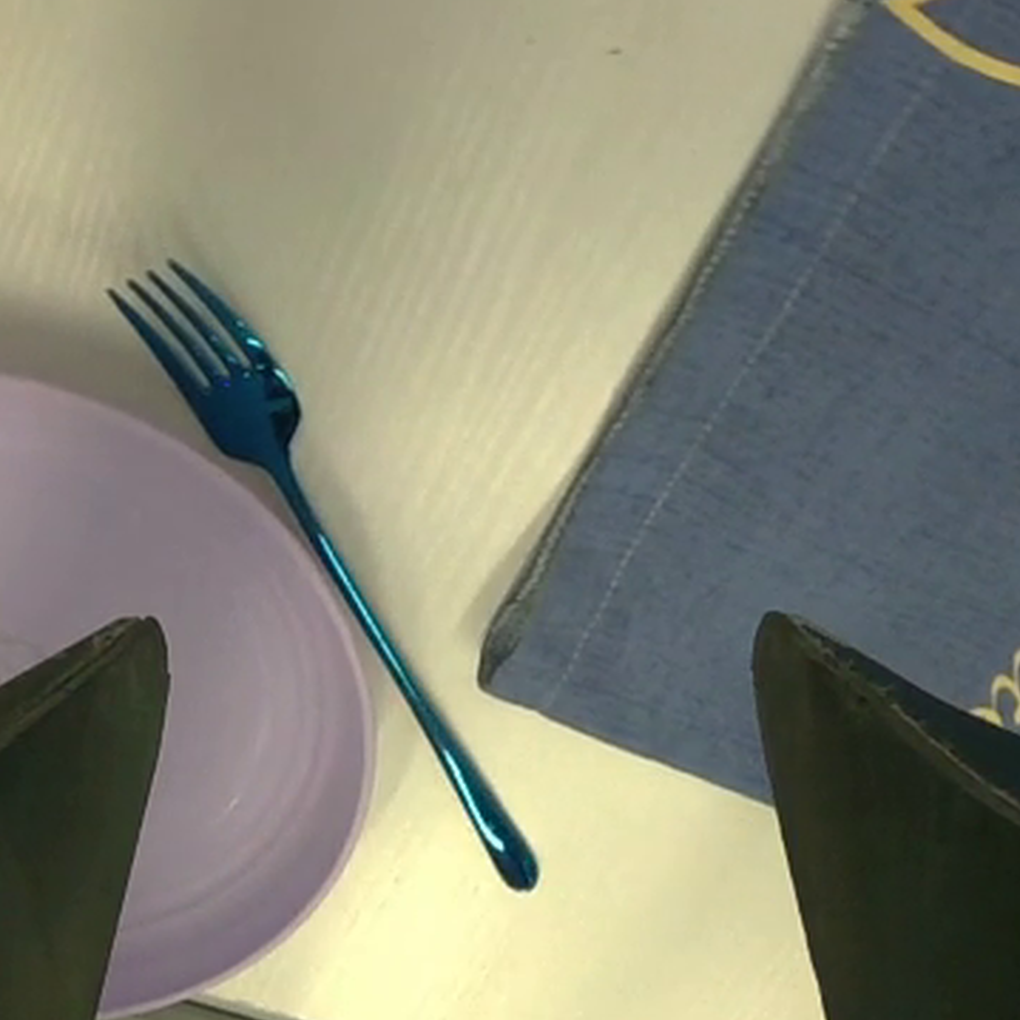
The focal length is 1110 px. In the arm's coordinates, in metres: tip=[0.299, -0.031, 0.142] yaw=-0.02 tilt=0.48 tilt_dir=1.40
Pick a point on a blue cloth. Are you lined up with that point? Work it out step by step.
Blue cloth: pixel (987, 402)
Where the gripper would land: (422, 377)
Gap right in the image ≈ 0.139 m
Gap up in the image ≈ -0.009 m
Image right, in the arm's axes = (cos(yaw), sin(yaw)) = (cos(-0.02), sin(-0.02)) = (1.000, -0.020)
Image up, in the arm's axes = (-sin(yaw), cos(yaw)) = (0.020, 1.000)
Move = gap right × image right + gap up × image up = 0.139 × (1.000, -0.020) + (-0.009) × (0.020, 1.000) = (0.139, -0.012) m
New position = tip + move = (0.299, -0.031) + (0.139, -0.012) = (0.438, -0.043) m
Distance to move = √(0.139² + (-0.012)²) = 0.140 m
Lined up (within 0.02 m)? 0.140 ≥ 0.02, so no
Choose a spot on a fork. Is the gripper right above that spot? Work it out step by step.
Fork: pixel (217, 359)
Where the gripper would land: (422, 377)
Gap right in the image ≈ -0.049 m
Gap up in the image ≈ 0.006 m
Image right, in the arm's axes = (cos(yaw), sin(yaw)) = (cos(-0.02), sin(-0.02)) = (1.000, -0.020)
Image up, in the arm's axes = (-sin(yaw), cos(yaw)) = (0.020, 1.000)
Move = gap right × image right + gap up × image up = -0.049 × (1.000, -0.020) + 0.006 × (0.020, 1.000) = (-0.049, 0.007) m
New position = tip + move = (0.299, -0.031) + (-0.049, 0.007) = (0.250, -0.024) m
Distance to move = √((-0.049)² + 0.007²) = 0.049 m
Lined up (within 0.02 m)? 0.049 ≥ 0.02, so no
